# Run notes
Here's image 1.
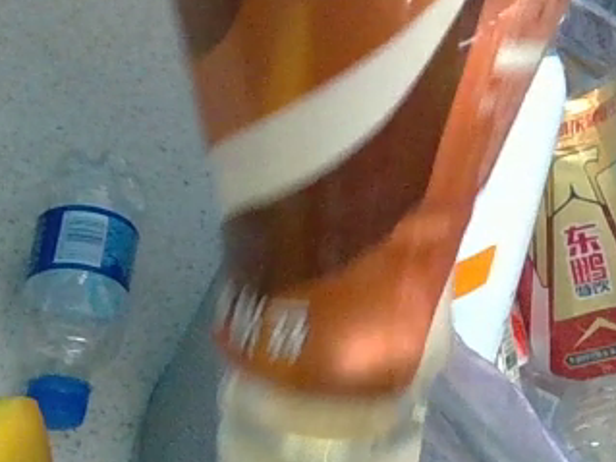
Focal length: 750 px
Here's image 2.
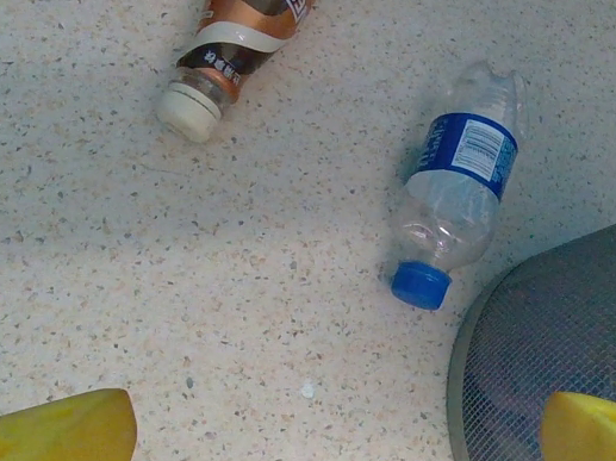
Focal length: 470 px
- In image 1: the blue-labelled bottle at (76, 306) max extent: 15.2 centimeters
